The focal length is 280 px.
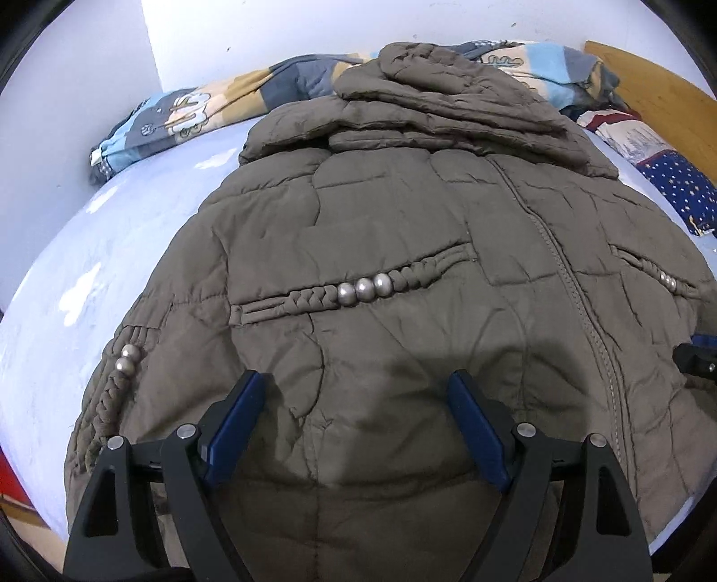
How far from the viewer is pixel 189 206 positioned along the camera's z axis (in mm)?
267

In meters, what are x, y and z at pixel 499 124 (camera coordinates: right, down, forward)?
(0.138, -0.169, 0.200)

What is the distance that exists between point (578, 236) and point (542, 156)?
0.136 m

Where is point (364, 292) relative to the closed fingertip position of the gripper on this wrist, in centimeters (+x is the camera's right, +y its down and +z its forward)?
(0.4, -3.8, 0.1)

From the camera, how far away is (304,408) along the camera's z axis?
0.102m

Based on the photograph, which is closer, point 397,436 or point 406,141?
point 397,436

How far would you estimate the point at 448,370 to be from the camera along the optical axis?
107 millimetres

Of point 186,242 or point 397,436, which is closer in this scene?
point 397,436

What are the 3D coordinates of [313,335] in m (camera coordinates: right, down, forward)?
(-0.019, 0.016, 0.123)

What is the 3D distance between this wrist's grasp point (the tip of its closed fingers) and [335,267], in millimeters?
53

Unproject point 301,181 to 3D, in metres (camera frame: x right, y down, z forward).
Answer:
(-0.042, -0.091, 0.197)

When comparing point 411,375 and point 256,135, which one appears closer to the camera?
point 411,375

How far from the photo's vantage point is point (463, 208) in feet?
0.529

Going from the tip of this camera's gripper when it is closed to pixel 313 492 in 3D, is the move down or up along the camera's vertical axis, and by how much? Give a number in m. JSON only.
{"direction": "down", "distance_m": 0.039}

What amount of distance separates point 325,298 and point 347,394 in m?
0.048

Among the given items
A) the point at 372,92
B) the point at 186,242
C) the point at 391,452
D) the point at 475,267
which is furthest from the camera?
the point at 372,92

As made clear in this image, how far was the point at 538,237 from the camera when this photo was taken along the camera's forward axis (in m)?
0.141

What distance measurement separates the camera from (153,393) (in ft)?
0.323

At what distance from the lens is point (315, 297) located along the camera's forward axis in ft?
0.430

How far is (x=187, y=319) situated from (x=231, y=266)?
40mm

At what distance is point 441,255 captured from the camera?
0.458 ft

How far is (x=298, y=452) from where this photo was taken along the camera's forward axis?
9.2 centimetres

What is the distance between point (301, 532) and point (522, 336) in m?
0.124

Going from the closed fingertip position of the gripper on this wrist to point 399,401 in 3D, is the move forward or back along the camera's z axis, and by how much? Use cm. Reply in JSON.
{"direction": "back", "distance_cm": 2.9}

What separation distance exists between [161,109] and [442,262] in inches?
34.74

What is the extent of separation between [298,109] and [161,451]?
12.47 inches

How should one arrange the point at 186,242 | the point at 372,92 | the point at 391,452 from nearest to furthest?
the point at 391,452
the point at 186,242
the point at 372,92
